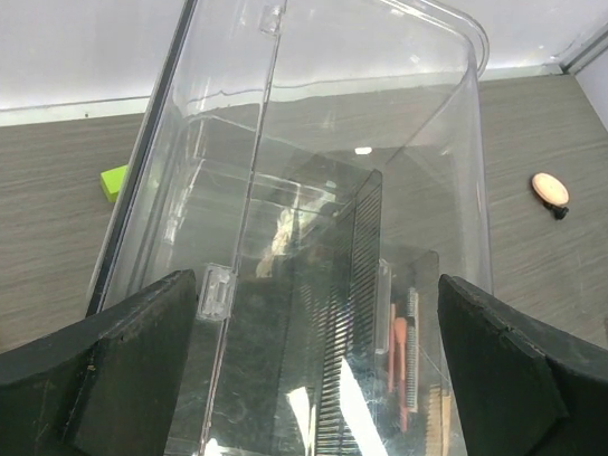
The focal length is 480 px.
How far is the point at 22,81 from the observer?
474mm

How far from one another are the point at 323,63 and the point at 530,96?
69.1 centimetres

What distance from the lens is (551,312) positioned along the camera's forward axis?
0.628m

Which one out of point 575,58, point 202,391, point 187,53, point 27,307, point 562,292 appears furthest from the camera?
point 575,58

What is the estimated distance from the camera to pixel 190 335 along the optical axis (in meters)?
0.148

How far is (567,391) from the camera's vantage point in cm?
7.0

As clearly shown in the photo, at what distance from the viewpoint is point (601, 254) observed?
0.705 m

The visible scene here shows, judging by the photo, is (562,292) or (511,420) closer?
(511,420)

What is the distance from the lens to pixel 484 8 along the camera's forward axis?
2.112 feet

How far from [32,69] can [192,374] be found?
0.435 meters

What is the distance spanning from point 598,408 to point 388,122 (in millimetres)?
226

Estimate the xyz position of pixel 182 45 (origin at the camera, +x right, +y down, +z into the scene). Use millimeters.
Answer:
(-48, -72, 190)

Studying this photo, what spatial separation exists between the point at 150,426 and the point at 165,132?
0.339ft

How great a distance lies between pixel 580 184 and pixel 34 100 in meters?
0.766

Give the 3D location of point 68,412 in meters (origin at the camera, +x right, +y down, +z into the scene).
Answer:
(-0.037, 0.030, 0.078)

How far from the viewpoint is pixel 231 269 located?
17.0 centimetres

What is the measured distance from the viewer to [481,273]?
0.758 ft

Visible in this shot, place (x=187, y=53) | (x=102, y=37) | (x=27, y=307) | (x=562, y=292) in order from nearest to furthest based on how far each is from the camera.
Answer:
1. (x=187, y=53)
2. (x=27, y=307)
3. (x=102, y=37)
4. (x=562, y=292)

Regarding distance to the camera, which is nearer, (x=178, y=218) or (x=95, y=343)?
(x=95, y=343)

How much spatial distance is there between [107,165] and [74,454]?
1.522ft

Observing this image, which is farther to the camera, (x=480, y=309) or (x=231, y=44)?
(x=231, y=44)

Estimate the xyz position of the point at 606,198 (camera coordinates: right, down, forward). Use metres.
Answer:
(0.493, -0.048, 0.764)

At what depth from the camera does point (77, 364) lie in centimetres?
8.1
